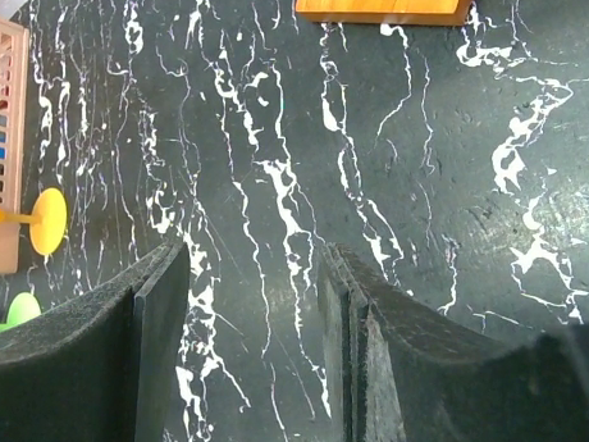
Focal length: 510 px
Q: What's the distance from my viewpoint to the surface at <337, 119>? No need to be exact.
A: about 350 mm
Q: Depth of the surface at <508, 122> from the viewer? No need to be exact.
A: about 286 mm
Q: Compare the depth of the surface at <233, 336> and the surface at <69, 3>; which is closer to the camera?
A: the surface at <233, 336>
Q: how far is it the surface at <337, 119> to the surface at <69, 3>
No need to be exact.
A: about 427 mm
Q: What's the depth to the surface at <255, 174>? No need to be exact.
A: about 388 mm
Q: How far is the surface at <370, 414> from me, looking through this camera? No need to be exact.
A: about 83 mm
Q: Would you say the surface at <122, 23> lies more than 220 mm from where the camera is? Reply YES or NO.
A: YES
